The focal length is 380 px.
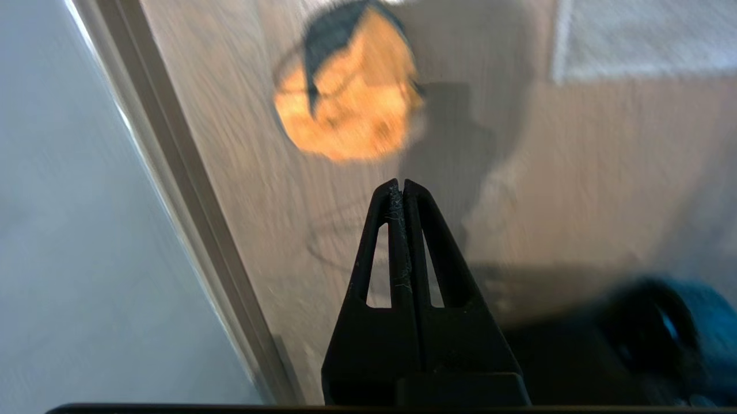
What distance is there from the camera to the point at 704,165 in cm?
41.6

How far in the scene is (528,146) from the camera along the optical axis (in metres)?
0.42

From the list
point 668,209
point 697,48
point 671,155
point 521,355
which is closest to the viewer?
point 697,48

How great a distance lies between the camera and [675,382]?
36.9cm

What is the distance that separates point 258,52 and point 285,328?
1.470ft

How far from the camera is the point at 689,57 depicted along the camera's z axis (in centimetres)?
34.7

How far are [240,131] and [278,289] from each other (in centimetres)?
26.3

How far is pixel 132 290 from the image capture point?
1.235 ft

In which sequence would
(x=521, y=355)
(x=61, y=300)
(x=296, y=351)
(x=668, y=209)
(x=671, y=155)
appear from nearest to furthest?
1. (x=61, y=300)
2. (x=671, y=155)
3. (x=668, y=209)
4. (x=521, y=355)
5. (x=296, y=351)

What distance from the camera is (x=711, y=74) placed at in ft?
1.18

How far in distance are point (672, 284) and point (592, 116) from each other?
24.4cm

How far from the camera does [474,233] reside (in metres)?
0.50

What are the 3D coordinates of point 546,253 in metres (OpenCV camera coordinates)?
(0.240, 0.052, 0.507)

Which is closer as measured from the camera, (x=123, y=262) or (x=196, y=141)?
(x=123, y=262)

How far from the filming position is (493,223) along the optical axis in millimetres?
488

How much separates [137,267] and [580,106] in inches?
19.18

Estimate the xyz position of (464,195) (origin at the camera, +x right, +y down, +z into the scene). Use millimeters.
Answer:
(118, -23, 467)

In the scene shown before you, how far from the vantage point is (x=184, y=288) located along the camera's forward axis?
0.46m

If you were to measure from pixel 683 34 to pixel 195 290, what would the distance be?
23.01 inches

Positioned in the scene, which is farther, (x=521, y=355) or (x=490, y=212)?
(x=521, y=355)

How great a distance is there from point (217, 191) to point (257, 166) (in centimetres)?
7.2

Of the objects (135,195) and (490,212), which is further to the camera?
(490,212)

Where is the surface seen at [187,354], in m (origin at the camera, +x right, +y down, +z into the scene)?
(-0.223, 0.172, 0.463)
